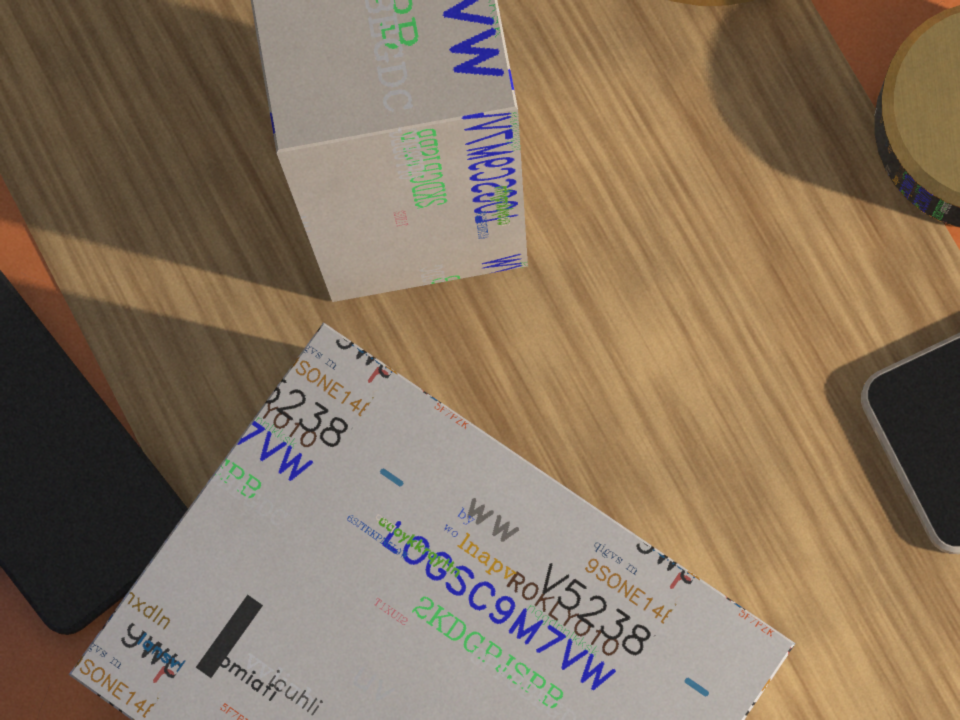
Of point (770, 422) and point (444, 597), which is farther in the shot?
point (770, 422)

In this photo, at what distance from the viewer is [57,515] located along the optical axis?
1032mm

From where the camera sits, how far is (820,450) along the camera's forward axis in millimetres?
1036

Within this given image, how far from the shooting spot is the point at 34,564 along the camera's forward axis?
1.03 metres

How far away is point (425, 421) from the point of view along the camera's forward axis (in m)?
0.98

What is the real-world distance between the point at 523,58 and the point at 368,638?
0.825 feet

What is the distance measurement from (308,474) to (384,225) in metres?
0.10

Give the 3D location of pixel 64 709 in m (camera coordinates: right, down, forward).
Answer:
(-0.159, 0.133, 1.026)

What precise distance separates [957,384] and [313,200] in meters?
0.28

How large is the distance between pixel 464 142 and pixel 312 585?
188 millimetres

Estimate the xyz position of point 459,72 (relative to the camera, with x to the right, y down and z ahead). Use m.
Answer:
(-0.007, -0.092, 0.857)

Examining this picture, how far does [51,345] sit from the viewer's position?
104.7 cm

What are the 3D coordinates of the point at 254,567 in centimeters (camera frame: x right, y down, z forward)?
(-8.2, 7.5, 97.5)

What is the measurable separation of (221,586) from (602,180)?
0.743 ft

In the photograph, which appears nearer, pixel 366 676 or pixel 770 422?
pixel 366 676

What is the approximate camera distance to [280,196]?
1.06 meters

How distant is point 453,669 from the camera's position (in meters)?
0.96

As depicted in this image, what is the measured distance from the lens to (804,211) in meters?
1.06

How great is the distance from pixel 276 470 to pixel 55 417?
109mm

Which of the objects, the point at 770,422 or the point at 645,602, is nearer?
the point at 645,602

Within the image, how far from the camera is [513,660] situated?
3.166 ft
